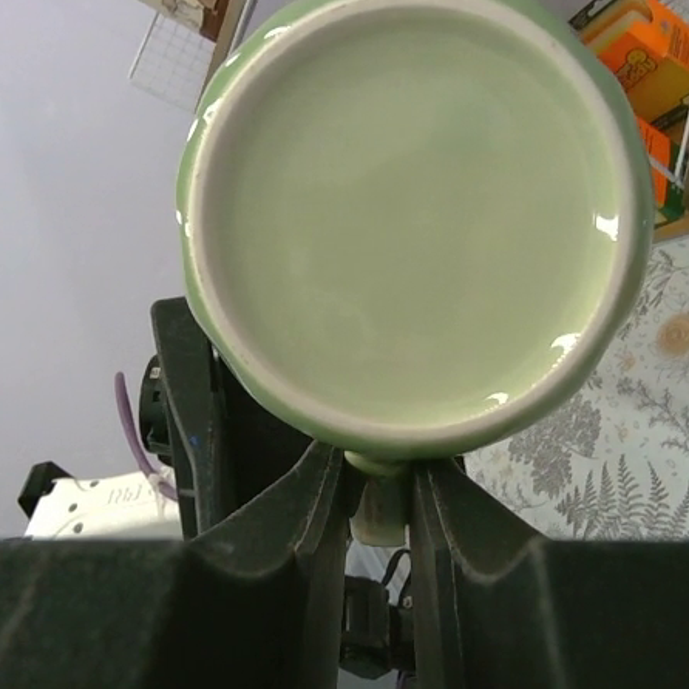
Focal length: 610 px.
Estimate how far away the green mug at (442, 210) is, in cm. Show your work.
Actual size ≈ 7.4 cm
Opposite edges: (184, 258), (647, 173)
Size in pixels = √((647 − 184)² + (258 − 173)²) = 471 px
Distance = focal length × actual size / size in pixels = 610 × 7.4 / 471 = 9.6 cm
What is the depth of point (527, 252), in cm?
9.5
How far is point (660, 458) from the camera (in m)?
0.481
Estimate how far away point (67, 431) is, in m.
0.782
